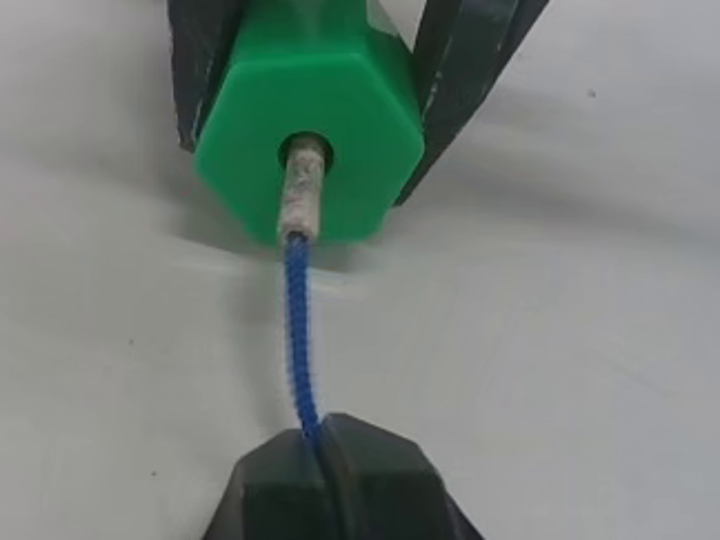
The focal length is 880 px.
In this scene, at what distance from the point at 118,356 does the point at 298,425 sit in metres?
0.024

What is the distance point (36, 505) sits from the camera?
0.090 metres

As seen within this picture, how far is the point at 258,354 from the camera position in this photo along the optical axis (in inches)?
4.47

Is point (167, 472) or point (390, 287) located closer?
point (167, 472)

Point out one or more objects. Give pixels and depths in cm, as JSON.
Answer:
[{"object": "green block", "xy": [316, 105], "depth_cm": 11.0}]

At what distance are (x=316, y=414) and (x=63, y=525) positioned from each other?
33 mm

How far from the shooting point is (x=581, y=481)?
11.2 centimetres

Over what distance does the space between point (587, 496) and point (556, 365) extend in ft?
0.069

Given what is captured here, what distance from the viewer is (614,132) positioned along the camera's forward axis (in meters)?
0.177

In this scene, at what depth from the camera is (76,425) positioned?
9.9cm

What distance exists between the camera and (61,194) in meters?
0.125

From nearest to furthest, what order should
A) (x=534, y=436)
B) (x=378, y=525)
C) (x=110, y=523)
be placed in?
(x=378, y=525)
(x=110, y=523)
(x=534, y=436)

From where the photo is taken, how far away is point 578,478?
11.2cm

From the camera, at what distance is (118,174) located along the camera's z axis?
0.131 meters

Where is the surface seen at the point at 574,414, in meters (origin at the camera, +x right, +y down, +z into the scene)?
(0.028, 0.019, 0.120)

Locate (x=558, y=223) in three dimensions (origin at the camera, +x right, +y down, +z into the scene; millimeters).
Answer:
(32, -7, 149)

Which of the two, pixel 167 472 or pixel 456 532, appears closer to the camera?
pixel 456 532

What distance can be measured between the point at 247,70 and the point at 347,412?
44 millimetres
